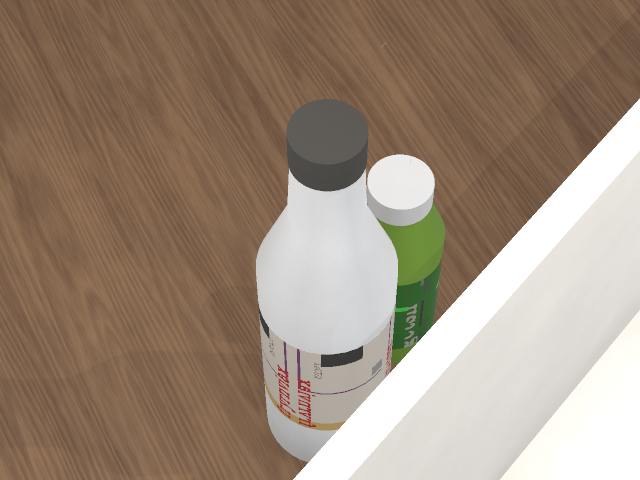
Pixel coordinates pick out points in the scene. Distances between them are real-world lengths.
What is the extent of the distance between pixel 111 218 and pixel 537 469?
0.266m

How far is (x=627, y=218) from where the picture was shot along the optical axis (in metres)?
0.577

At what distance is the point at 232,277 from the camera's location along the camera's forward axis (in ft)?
2.469

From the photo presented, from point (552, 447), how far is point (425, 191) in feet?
0.518

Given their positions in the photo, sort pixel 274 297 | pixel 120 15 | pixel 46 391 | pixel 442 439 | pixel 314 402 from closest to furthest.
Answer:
pixel 442 439 < pixel 274 297 < pixel 314 402 < pixel 46 391 < pixel 120 15

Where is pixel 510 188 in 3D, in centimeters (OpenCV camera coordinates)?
(10.6, -2.9, 78.3)

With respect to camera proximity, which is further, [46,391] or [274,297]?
[46,391]

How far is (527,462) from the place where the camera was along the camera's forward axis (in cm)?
69.1

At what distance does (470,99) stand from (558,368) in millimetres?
224

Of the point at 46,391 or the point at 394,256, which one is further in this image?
the point at 46,391

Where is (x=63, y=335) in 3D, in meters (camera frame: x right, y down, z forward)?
(-0.133, 0.050, 0.734)

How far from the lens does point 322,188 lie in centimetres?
52.1

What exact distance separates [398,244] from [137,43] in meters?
0.275

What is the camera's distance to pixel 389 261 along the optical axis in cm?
58.3

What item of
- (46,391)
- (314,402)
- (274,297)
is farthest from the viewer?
(46,391)

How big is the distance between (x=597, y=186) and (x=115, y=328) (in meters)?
0.310

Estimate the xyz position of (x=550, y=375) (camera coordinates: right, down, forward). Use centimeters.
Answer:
(10.4, 6.1, 63.8)

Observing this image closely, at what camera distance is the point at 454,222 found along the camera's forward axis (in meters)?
0.771

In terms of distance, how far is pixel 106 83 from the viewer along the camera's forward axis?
2.705 feet

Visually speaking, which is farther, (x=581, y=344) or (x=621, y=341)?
(x=621, y=341)

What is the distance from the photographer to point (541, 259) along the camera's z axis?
0.499 meters

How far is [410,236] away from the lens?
63.8 centimetres

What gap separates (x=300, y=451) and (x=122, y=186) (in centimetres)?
19.3
